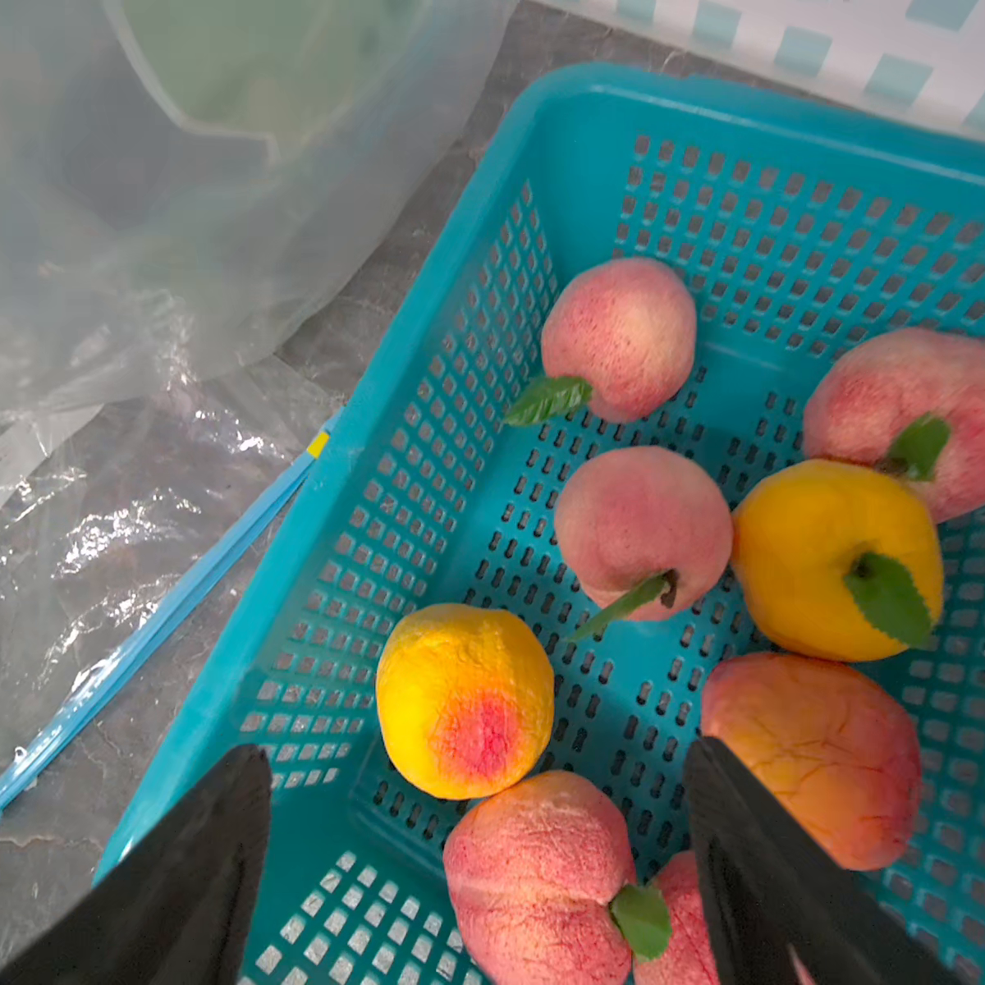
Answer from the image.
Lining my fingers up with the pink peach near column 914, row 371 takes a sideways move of 0.169 meters right.
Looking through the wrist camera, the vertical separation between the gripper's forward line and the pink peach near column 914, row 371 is 0.027 meters up.
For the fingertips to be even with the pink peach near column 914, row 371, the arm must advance 0.146 meters.
